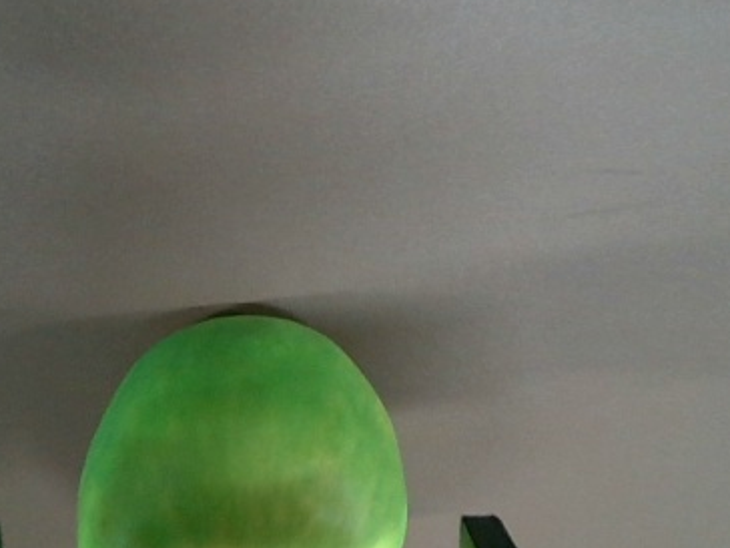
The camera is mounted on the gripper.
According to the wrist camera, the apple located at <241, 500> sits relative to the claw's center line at 0.8 cm up.
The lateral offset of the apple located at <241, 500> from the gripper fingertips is 0.2 cm right.
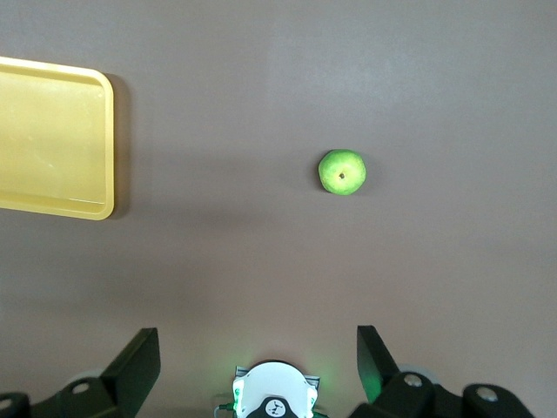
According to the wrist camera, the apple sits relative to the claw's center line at 7.7 cm up.
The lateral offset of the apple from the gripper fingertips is 11.3 cm right.
